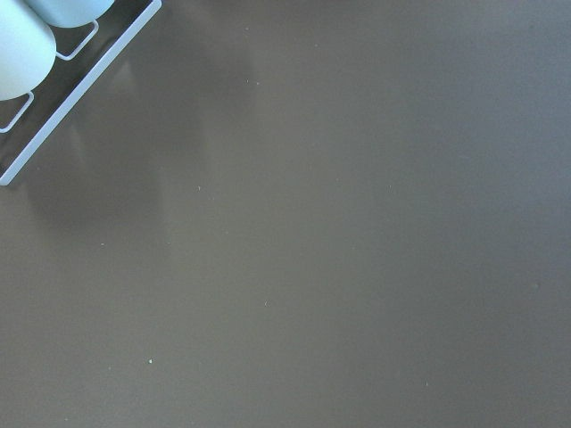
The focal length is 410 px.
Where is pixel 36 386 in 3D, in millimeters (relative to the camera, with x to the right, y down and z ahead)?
(-229, 156, 379)

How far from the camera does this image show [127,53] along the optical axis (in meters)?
0.39

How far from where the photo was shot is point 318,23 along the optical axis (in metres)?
0.39

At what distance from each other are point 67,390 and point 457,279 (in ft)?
1.22

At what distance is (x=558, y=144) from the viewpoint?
1.270ft

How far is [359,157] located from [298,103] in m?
0.07

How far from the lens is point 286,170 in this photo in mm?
385

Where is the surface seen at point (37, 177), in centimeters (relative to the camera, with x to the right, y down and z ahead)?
(-23.0, -3.6, 38.3)

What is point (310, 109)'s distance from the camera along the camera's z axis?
386mm

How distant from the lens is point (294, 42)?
1.271 feet

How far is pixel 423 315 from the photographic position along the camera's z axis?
1.257 ft

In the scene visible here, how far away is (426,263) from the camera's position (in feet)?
1.26

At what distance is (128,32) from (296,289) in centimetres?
28.2

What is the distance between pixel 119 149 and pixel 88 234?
0.273ft

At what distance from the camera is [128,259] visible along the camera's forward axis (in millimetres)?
382

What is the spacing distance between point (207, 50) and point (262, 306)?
24.3 cm

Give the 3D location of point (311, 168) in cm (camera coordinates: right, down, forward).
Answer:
(2.4, -4.4, 38.5)

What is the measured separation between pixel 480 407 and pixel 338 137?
0.926 ft
